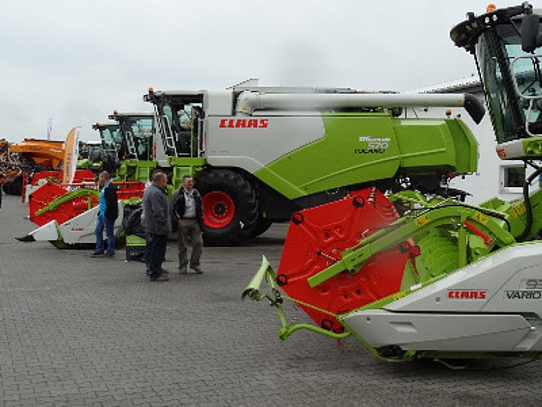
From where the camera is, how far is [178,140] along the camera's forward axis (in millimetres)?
16333

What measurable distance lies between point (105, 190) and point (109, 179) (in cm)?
28

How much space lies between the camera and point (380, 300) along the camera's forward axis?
5728mm

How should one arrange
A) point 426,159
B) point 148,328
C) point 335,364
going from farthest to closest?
1. point 426,159
2. point 148,328
3. point 335,364

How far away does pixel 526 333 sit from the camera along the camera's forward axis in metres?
5.42

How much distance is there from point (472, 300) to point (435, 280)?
0.31 metres

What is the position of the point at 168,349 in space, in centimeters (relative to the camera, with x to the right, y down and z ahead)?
(-88, 125, 663)

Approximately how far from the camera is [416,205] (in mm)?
7679

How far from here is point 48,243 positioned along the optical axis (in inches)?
655

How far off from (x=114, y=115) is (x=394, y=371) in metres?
16.1

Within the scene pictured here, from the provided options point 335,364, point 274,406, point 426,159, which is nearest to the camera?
point 274,406

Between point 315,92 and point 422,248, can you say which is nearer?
point 422,248

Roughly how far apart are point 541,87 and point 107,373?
5.15 metres

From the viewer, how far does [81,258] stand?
13.6m

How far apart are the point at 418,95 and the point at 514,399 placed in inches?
432

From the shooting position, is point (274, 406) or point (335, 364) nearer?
point (274, 406)

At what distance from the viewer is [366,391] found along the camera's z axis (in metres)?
5.35

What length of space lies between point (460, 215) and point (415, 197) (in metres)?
1.97

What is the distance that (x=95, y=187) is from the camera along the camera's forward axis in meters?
16.8

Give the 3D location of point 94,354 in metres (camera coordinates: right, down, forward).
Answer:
(-1.47, 1.26, 6.44)

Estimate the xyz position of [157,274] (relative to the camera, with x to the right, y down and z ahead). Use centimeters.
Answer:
(-160, 101, 1095)

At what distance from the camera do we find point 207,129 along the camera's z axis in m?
15.6

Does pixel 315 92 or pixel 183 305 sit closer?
pixel 183 305
